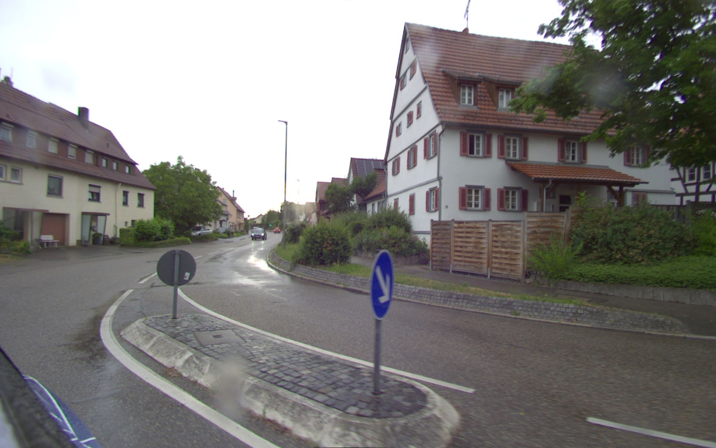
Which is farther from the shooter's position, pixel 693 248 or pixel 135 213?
pixel 135 213

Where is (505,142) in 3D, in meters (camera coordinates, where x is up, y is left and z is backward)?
(3.55, -6.98, -16.99)

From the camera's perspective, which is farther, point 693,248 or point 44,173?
point 44,173

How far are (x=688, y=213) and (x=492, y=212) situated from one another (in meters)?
6.74

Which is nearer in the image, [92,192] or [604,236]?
[604,236]

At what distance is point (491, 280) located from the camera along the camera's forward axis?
12194 mm

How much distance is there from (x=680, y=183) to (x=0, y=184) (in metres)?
38.6

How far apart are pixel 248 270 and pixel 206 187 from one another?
1278 inches

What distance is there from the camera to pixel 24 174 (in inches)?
865

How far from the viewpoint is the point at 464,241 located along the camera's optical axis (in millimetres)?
13345

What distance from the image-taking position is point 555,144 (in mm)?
17695

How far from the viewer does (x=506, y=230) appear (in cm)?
1196

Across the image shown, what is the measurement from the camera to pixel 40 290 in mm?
10048

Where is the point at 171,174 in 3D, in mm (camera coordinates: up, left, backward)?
(5612, 21757, -44817)

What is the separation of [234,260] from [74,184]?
45.2 ft

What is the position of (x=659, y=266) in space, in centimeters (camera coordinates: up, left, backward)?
(-107, -770, -931)

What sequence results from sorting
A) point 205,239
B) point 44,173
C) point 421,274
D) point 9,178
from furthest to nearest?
1. point 205,239
2. point 44,173
3. point 9,178
4. point 421,274

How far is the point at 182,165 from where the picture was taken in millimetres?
45438

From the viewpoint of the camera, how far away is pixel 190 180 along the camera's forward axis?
44590mm

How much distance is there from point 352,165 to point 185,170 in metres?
21.1

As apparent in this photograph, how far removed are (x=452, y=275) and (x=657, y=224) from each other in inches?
237

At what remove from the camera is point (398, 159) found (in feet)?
75.2

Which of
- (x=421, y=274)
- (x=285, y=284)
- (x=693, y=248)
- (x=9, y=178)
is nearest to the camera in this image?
(x=693, y=248)
